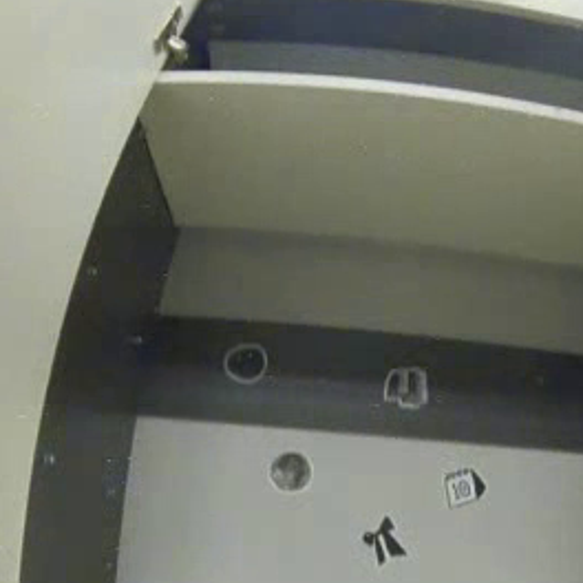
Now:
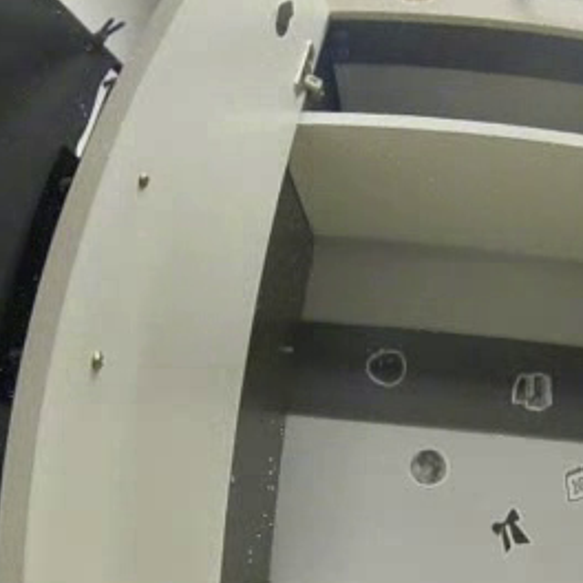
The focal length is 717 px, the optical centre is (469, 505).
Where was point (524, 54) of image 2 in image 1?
[405, 26]
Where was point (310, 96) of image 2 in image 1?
[172, 56]
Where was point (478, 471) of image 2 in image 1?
[347, 475]
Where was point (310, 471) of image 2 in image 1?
[160, 477]
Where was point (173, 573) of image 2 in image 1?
out of view
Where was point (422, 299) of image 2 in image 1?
[288, 289]
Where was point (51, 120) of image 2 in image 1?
out of view
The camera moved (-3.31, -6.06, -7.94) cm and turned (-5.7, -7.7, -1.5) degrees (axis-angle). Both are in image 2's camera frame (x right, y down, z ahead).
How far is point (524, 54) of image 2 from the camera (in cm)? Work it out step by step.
Match in image 1: (405, 26)
Lens distortion: too large to triangulate
Depth ~ 52.9 cm
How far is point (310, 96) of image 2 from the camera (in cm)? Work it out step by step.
Match in image 1: (172, 56)
Lens distortion: too large to triangulate
Depth ~ 47.1 cm
